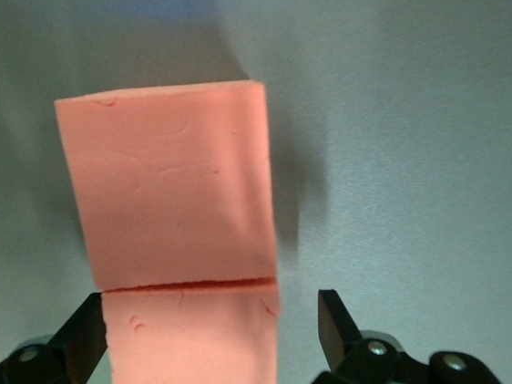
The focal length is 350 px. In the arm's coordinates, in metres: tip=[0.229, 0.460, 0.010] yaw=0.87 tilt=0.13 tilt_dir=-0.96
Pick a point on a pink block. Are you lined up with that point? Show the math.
Pink block: at (202, 334)
Spot straight below the gripper: (215, 295)
Offset right in the image: about 0.000 m
Offset up in the image: about 0.013 m, after correcting for the viewing angle (in raw pixels, the point is below the landing spot)
Image right, in the arm's axes = (cos(yaw), sin(yaw)) = (cos(0.87), sin(0.87)) = (0.645, 0.764)
Image up, in the arm's axes = (-sin(yaw), cos(yaw)) = (-0.764, 0.645)
Move = offset right * image right + offset up * image up = 0.000 * (0.645, 0.764) + 0.013 * (-0.764, 0.645) = (-0.010, 0.008) m
Goal = tip + move = (0.229, 0.460) + (-0.010, 0.008) = (0.219, 0.468) m
Length of the move = sqrt((-0.010)^2 + 0.008^2) = 0.013 m
Lined up (within 0.02 m)? 0.013 < 0.02, so yes
